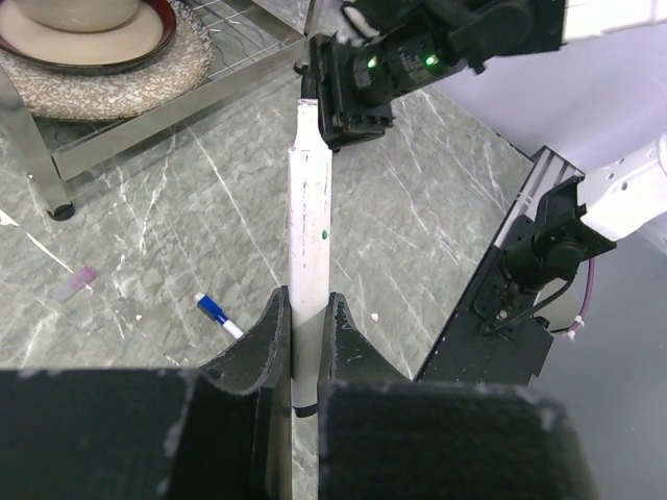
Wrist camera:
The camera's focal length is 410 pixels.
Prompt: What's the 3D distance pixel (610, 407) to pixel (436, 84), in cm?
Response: 56.3

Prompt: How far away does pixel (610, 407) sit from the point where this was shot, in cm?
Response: 49.3

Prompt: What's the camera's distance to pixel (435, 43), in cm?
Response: 32.2

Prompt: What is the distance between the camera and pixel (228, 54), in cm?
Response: 55.3

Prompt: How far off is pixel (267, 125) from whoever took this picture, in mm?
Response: 545

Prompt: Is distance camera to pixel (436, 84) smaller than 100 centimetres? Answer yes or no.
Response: yes

